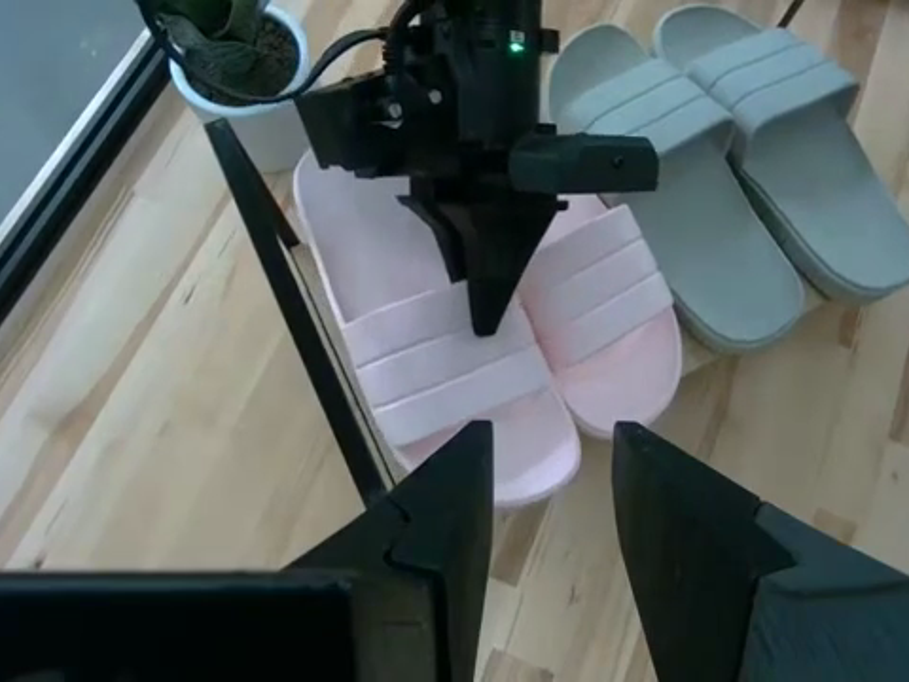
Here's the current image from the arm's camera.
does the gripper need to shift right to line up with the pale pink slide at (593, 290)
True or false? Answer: True.
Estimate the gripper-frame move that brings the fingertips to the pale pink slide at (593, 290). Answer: 3.8 cm right, 3.5 cm down, 24.3 cm forward.
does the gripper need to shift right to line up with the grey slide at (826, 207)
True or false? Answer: True.
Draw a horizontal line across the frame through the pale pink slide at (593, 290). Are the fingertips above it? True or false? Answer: False.
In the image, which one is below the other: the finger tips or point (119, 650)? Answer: Point (119, 650).
